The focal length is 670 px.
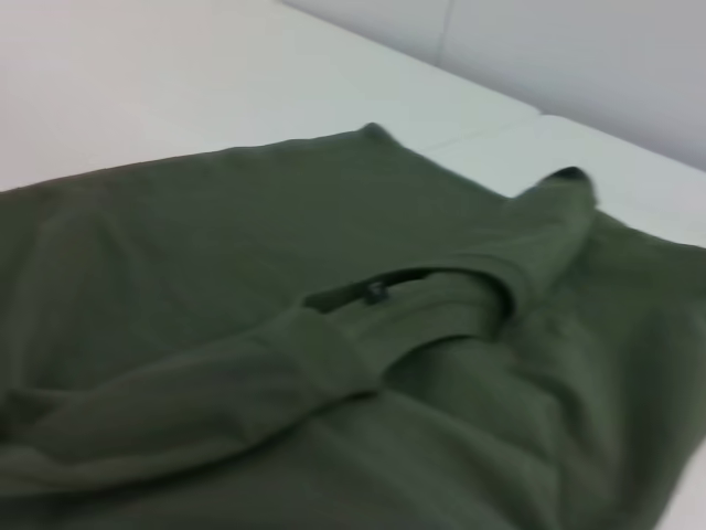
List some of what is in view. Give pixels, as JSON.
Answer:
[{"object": "small dark tag", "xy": [375, 292]}]

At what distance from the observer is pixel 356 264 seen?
43.2cm

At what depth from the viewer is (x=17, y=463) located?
0.837 ft

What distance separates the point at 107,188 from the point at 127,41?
36.1 centimetres

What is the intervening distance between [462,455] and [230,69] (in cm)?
56.6

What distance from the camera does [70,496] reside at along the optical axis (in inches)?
9.97

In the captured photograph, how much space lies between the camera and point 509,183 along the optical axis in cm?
61.5

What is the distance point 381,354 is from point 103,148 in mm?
292

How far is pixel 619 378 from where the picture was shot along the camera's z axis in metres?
0.378

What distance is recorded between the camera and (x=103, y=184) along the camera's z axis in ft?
1.494

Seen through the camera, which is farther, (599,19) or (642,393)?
(599,19)

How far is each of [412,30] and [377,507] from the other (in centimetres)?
84.4

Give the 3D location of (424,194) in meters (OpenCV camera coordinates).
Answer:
(0.063, -0.061, 0.544)

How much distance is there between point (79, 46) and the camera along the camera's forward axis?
2.289 feet

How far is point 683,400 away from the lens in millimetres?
362

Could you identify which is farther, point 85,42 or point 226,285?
point 85,42

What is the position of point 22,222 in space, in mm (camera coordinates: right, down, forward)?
(-188, -28, 396)

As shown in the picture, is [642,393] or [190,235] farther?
[190,235]
